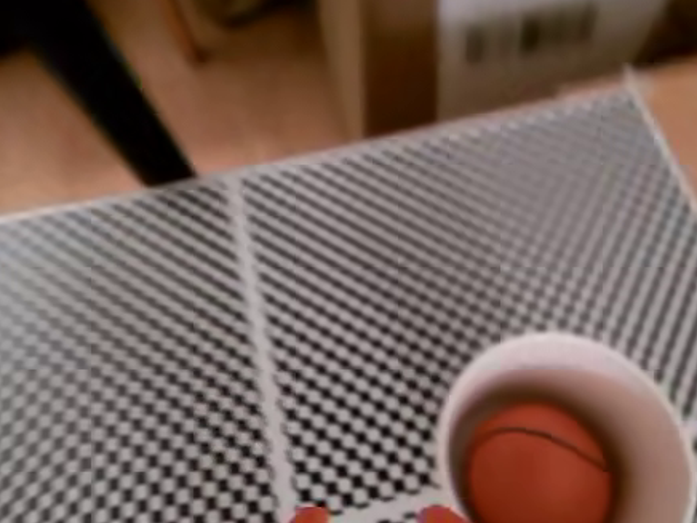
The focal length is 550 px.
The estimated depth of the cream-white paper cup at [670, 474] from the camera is 19.3 cm.
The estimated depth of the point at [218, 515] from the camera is 28.0 cm.
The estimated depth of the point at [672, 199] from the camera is 32.9 cm.
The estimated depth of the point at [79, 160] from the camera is 94.8 cm.
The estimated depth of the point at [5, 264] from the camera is 33.7 cm.
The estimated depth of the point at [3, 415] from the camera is 30.4 cm.
